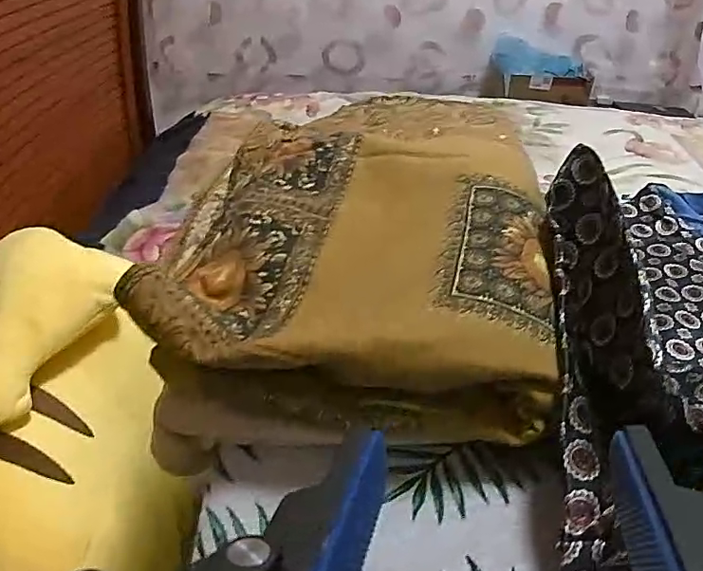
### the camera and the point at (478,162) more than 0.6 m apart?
no

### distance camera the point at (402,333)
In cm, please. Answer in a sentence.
From the lens, the point at (402,333) is about 21.5 cm away.

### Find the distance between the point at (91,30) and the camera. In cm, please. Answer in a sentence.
The estimated depth of the point at (91,30) from the camera is 96.7 cm.

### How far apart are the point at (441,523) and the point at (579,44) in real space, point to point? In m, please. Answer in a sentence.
Between the point at (441,523) and the point at (579,44), the distance is 2.163 m.

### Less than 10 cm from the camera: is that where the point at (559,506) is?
no

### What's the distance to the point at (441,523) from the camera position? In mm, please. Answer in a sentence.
The distance between the lens and the point at (441,523) is 207 mm.

